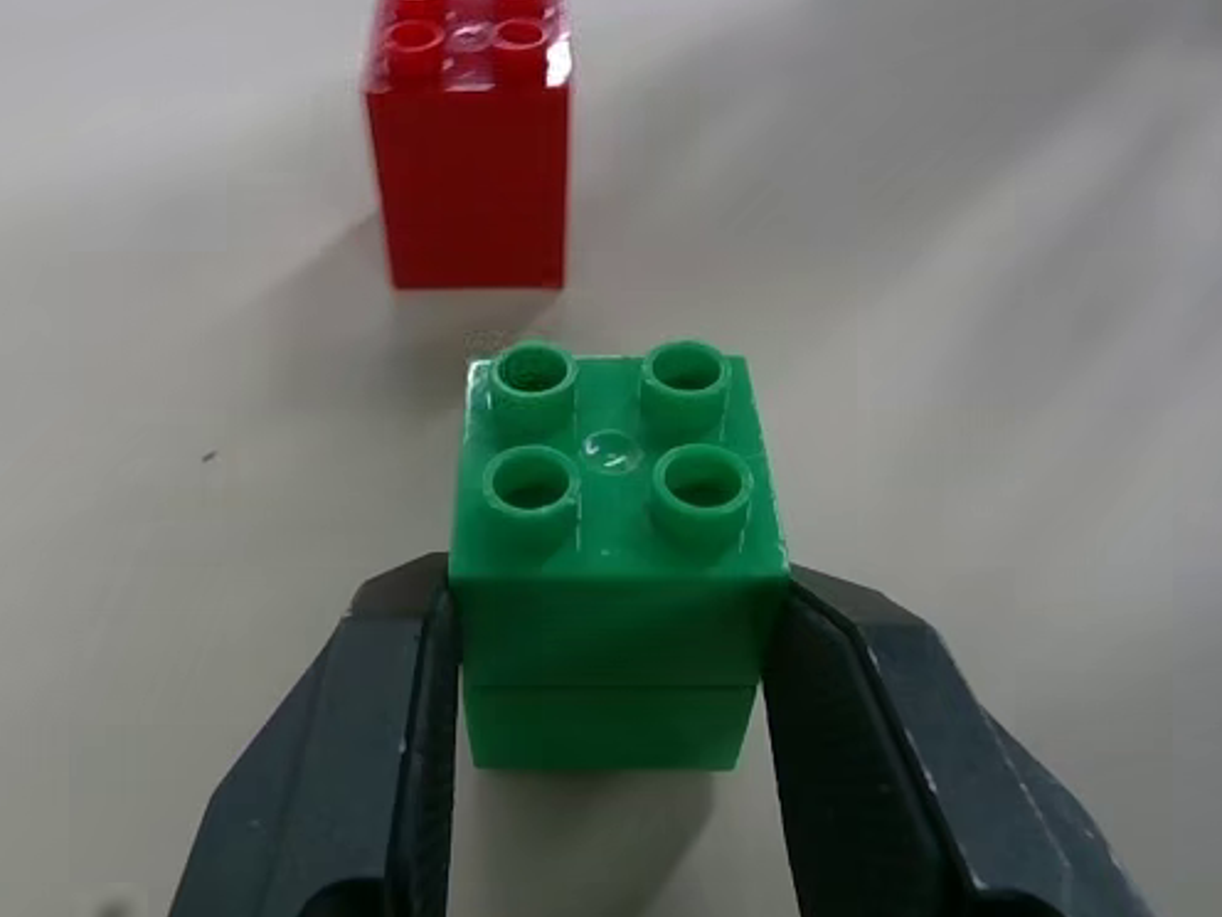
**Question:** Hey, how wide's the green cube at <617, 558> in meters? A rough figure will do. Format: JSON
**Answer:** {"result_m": 0.03}

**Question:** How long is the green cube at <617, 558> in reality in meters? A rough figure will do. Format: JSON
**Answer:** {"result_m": 0.05}

